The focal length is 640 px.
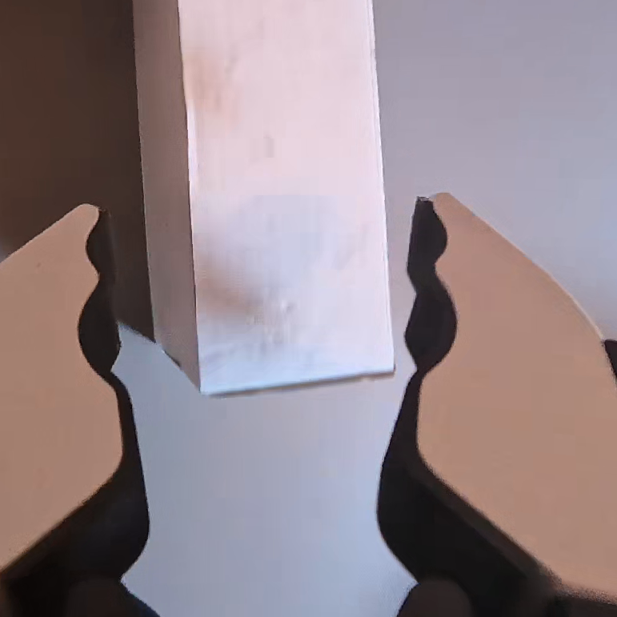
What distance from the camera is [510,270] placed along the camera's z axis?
0.107 meters

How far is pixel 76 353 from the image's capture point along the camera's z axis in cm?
8.7

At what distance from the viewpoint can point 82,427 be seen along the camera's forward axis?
7.7 centimetres

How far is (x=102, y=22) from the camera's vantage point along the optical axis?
238mm

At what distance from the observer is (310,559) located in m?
0.285

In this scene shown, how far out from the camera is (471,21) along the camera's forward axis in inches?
11.48

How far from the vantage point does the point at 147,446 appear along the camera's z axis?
258 millimetres

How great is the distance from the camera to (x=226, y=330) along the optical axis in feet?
0.509
